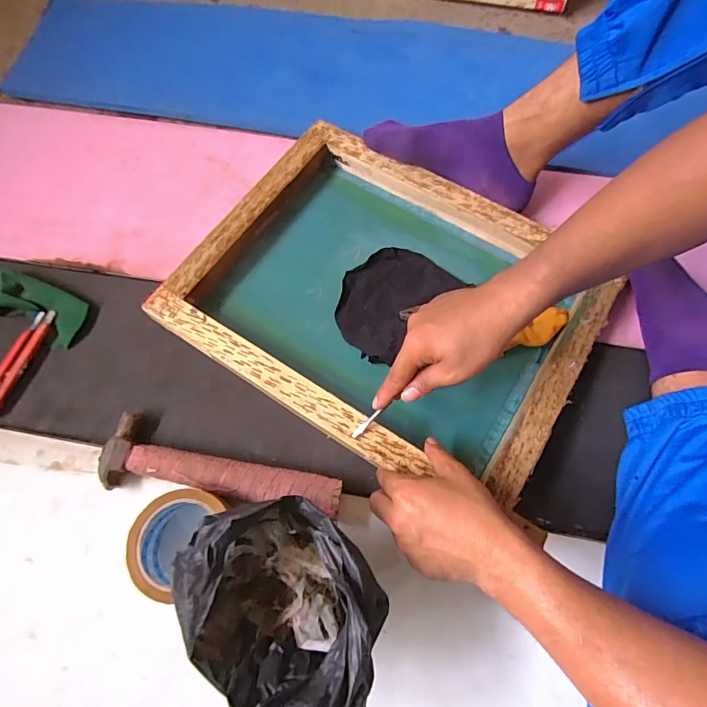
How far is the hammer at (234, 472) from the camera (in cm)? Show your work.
Opposite edges: (100, 453), (342, 483)
Actual span across the view ~ 26.4 cm
Span in pixels = sqrt((342 - 100)**2 + (483 - 453)**2) = 244 px
Focal length ~ 420 px
Distance from the camera = focal length * actual span / span in pixels = 420 * 26.4 / 244 = 45.4 cm
